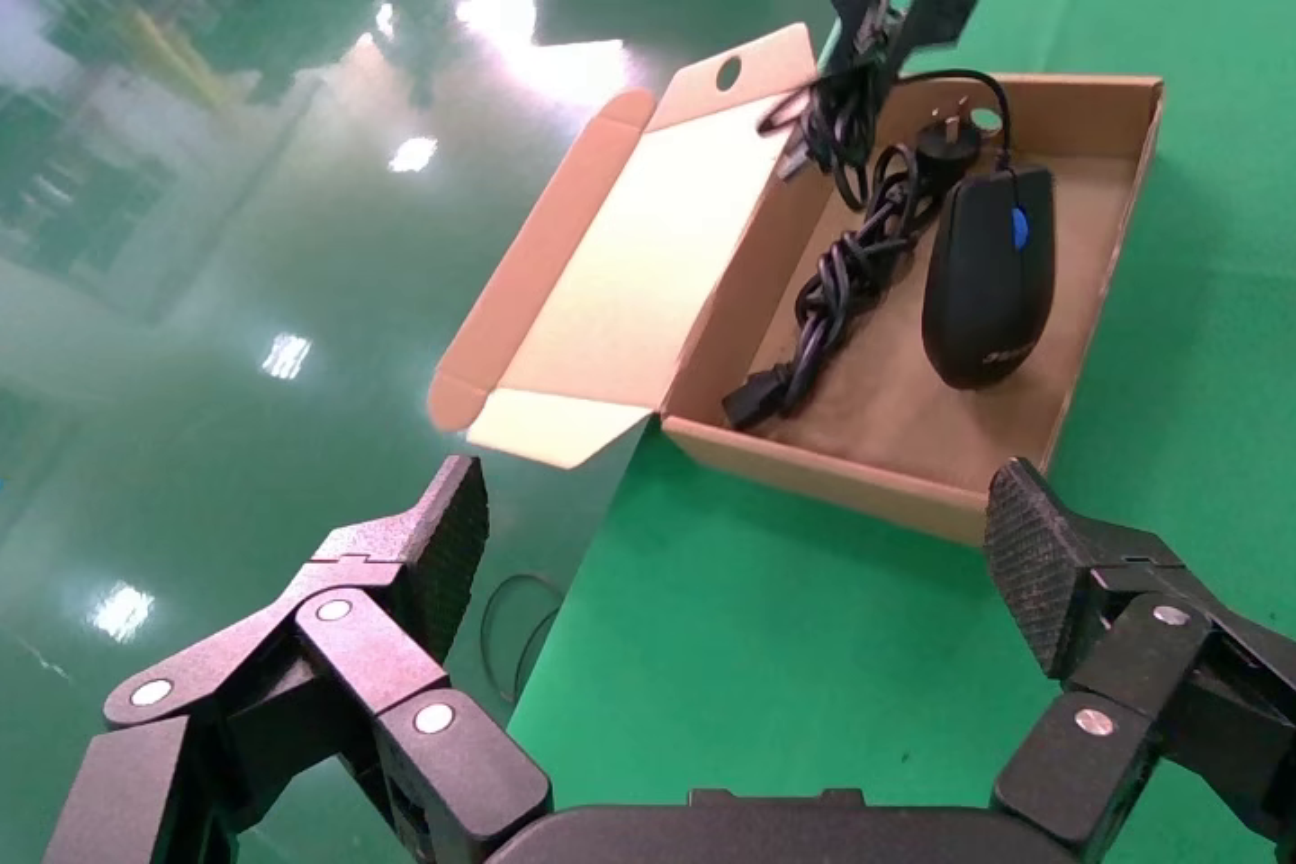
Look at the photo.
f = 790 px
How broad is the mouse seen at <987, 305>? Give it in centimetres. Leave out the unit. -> 4.9
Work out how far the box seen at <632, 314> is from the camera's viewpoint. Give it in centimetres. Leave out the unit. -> 46.5
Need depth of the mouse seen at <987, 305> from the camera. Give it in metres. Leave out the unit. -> 0.317
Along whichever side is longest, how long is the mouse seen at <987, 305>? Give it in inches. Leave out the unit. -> 3.5
